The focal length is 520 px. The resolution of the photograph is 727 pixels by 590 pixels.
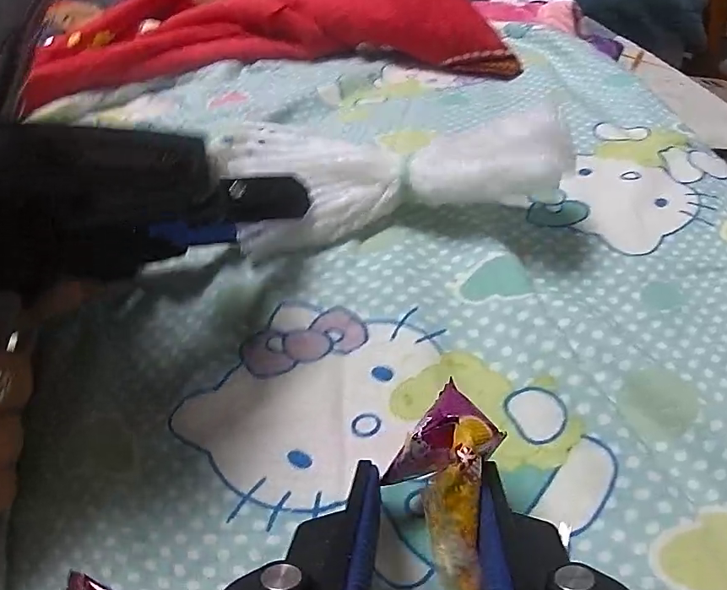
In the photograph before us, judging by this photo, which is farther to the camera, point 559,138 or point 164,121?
point 164,121

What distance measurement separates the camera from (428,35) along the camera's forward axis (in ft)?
1.15

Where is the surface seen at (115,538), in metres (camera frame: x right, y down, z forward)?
(-0.075, 0.068, 0.127)

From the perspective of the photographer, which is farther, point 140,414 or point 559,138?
point 559,138

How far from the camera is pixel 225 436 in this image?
0.15 metres

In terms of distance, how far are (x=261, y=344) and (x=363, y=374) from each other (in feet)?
0.13

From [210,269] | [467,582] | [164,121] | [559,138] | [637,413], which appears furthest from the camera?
[164,121]

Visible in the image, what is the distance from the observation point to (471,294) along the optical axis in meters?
0.18

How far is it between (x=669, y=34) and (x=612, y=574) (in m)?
2.12

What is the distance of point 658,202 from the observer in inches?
8.34

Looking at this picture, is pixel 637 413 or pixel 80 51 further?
pixel 80 51

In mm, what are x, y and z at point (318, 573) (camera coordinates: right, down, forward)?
(-8, 46, 77)

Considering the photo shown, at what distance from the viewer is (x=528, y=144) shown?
0.618 feet

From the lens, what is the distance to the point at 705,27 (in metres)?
1.69

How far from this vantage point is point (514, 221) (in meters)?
0.21

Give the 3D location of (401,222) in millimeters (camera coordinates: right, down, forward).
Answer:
(16, -31, 219)

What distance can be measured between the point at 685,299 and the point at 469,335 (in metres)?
0.09

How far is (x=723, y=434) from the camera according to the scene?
0.12 metres

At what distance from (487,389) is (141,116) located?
0.35m

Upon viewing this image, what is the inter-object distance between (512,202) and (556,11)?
1.562ft

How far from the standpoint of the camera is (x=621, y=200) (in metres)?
0.22

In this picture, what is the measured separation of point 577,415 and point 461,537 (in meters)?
0.06

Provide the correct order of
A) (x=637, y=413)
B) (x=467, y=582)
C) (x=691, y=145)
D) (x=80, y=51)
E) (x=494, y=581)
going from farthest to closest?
(x=80, y=51) → (x=691, y=145) → (x=637, y=413) → (x=467, y=582) → (x=494, y=581)
